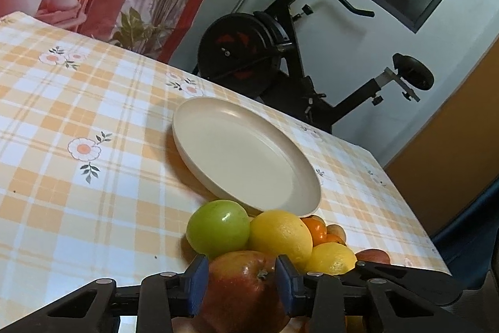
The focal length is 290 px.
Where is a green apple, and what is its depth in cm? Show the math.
Position in the image: (218, 229)
Opposite edges: (186, 238), (249, 218)
Size in pixels = √((249 - 186)² + (238 - 218)²) = 66 px
Actual size ≈ 4.9 cm
Distance from the camera = focal length · actual size / size in pixels = 290 · 4.9 / 66 = 21.5 cm
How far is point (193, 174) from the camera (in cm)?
26.2
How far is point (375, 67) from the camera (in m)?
1.289
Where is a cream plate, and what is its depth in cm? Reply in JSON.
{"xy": [246, 158], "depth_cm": 35.1}
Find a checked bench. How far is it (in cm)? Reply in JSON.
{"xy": [32, 170], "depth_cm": 18.5}
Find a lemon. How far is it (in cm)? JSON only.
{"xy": [281, 237], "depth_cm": 21.3}
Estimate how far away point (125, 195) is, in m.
0.225
